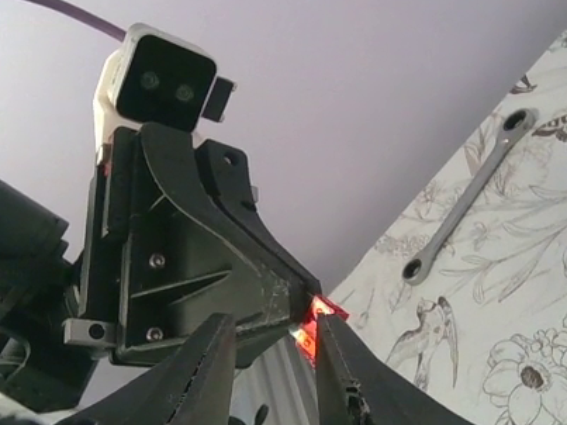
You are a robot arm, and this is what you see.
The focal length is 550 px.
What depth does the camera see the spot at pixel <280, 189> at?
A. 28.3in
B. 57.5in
A
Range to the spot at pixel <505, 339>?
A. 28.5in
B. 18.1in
B
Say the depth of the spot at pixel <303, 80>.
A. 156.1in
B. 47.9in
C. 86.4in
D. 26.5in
D
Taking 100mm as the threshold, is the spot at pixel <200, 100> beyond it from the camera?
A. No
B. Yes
B
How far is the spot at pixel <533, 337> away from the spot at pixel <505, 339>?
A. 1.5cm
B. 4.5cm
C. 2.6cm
C
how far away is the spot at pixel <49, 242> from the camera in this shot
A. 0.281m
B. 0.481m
A
